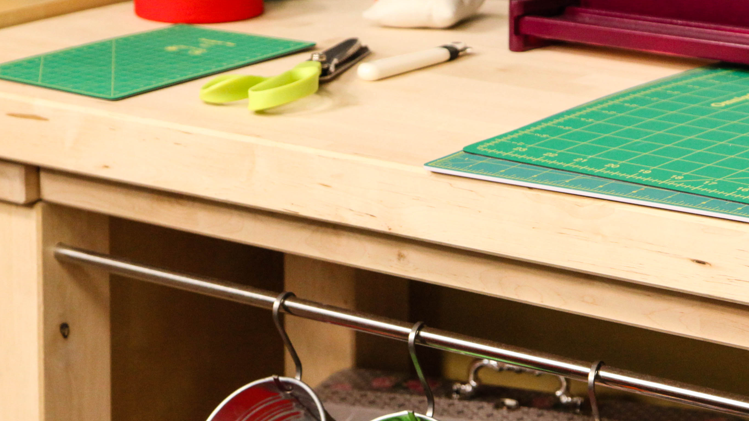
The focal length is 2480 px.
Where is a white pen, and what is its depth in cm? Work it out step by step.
Pixel: (409, 61)
Edges: (357, 72), (470, 47)
Apparent size = sqrt((470 - 357)^2 + (72 - 47)^2) = 116 px
Real size: about 10.9 cm
Distance from the camera = focal length * real size / apparent size = 2480 * 10.9 / 116 = 233.0 cm
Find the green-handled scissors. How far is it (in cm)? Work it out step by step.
Pixel: (285, 80)
Edges: (202, 101), (368, 52)
Apparent size = sqrt((368 - 202)^2 + (101 - 52)^2) = 173 px
Real size: about 15.6 cm
Distance from the camera = focal length * real size / apparent size = 2480 * 15.6 / 173 = 223.6 cm
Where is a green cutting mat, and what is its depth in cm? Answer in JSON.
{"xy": [709, 205], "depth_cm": 192.3}
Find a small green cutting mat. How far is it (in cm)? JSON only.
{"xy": [143, 61], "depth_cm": 238.3}
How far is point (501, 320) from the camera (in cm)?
285.6
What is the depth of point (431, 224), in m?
2.04
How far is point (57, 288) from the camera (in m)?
2.44
